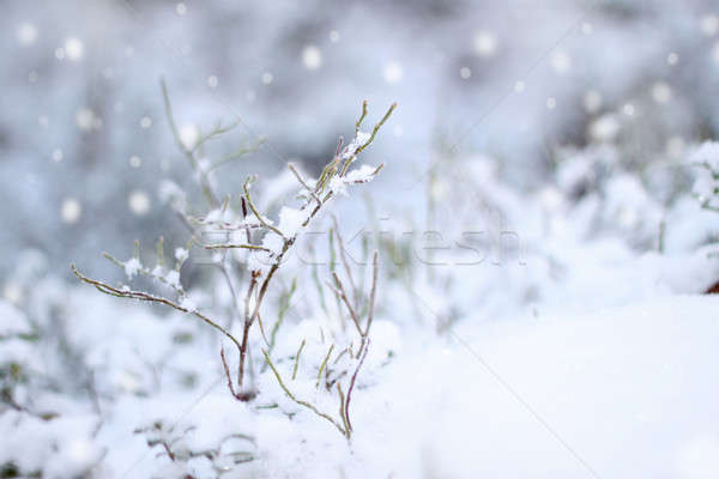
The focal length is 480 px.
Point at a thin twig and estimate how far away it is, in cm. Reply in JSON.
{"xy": [352, 384], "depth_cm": 17.2}
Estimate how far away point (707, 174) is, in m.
0.252
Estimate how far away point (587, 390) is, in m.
0.167
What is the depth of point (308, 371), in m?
0.198
